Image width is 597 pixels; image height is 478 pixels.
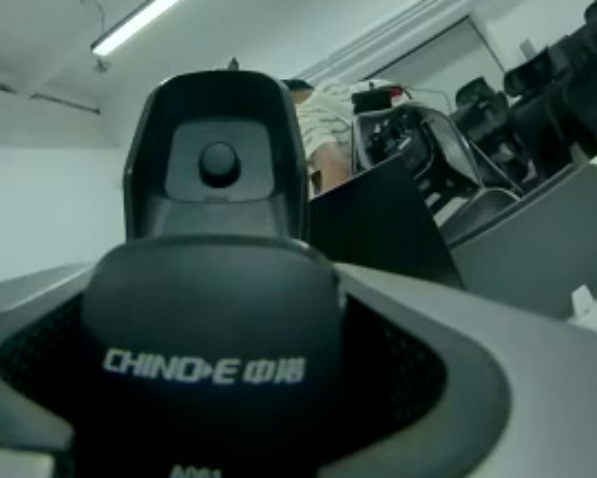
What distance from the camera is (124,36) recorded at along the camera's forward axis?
2.109m

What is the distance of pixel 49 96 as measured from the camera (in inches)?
118.32

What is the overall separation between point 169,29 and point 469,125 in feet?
10.635

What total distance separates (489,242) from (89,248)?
127.09 inches

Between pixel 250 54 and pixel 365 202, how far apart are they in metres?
3.513

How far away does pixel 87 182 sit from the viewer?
10.451 ft

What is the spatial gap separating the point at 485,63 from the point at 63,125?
500.1 centimetres

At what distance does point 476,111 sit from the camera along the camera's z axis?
2.640 meters

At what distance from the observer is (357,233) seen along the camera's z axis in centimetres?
52.6

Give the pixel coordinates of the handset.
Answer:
(208, 304)

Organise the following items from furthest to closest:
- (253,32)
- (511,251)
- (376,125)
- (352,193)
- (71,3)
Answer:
(253,32) > (71,3) > (376,125) > (511,251) > (352,193)

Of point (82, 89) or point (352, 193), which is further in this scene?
point (82, 89)

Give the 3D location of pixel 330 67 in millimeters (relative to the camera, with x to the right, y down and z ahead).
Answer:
(402, -1729, 3222)

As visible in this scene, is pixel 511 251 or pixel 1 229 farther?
pixel 1 229

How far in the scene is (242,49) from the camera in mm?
3336

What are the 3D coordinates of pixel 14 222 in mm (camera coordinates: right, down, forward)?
(-2278, 47, 2203)

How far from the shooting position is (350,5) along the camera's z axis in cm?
302.6

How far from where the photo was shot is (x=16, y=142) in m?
2.436
